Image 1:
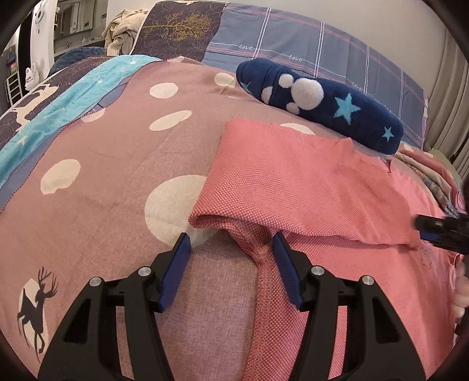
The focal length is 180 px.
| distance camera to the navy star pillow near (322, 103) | 26.7cm |
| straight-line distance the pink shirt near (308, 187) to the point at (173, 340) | 15.4cm |
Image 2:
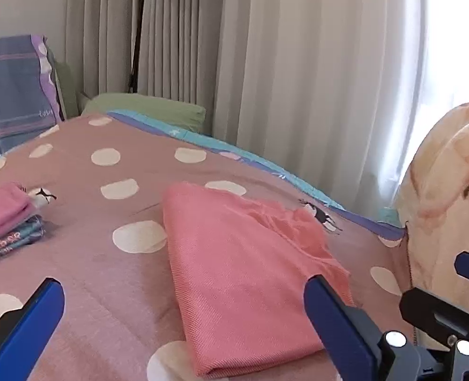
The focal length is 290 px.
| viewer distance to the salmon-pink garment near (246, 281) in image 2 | 28.6cm |
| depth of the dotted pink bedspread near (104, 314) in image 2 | 23.8cm |
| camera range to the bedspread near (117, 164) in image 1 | 17.1cm |
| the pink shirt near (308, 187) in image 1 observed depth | 15.0cm |
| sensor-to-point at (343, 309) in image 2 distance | 8.4cm |
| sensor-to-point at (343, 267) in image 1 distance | 11.1cm |
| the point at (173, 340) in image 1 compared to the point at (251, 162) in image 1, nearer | The point at (173, 340) in image 1 |
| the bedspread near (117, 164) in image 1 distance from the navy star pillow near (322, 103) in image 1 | 33.2cm |
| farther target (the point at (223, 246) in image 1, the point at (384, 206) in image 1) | The point at (384, 206) in image 1 |
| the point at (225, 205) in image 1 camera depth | 11.4cm |
